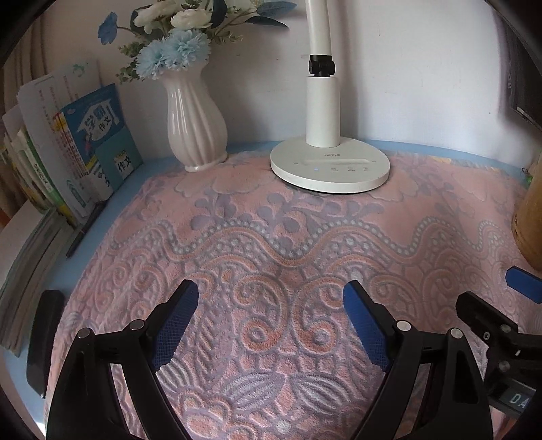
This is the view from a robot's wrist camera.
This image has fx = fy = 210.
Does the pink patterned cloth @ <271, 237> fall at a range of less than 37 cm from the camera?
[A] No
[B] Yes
B
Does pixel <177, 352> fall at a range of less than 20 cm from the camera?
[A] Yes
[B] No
A
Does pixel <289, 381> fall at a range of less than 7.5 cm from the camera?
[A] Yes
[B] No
B
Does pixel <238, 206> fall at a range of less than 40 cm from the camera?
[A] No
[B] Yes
B
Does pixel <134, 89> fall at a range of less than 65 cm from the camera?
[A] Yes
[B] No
A
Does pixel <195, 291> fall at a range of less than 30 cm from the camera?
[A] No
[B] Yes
B
